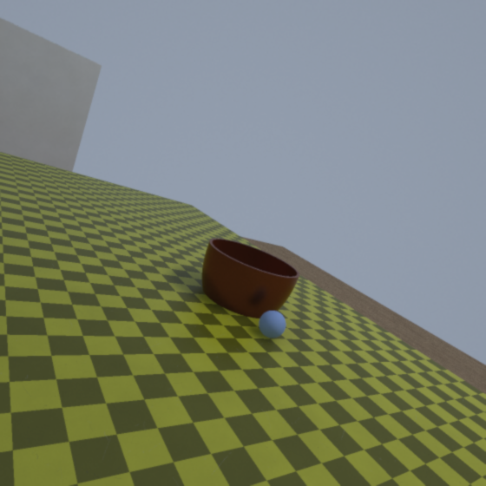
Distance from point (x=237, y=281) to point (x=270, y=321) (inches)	3.2
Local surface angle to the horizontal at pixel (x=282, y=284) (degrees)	88
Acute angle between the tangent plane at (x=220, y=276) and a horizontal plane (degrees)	82
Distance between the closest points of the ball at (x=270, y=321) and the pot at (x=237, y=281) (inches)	1.0
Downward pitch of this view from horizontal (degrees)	10
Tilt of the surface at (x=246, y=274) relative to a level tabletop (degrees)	88
